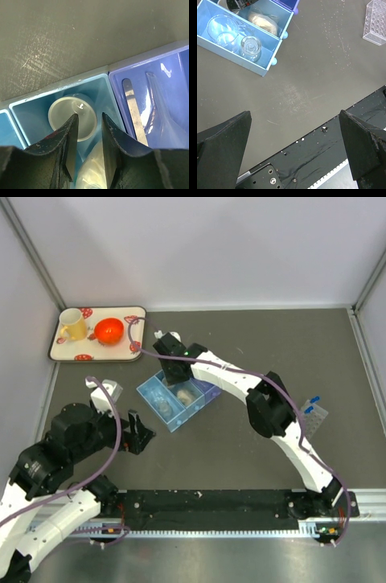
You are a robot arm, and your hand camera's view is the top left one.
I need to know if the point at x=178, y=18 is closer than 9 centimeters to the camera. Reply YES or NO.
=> NO.
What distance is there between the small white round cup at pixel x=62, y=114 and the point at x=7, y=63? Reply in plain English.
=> The distance of the small white round cup at pixel x=62, y=114 from the point at x=7, y=63 is about 9.1 centimeters.
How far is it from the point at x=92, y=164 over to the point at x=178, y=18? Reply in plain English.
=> The segment joining the point at x=92, y=164 and the point at x=178, y=18 has a length of 16.2 centimeters.
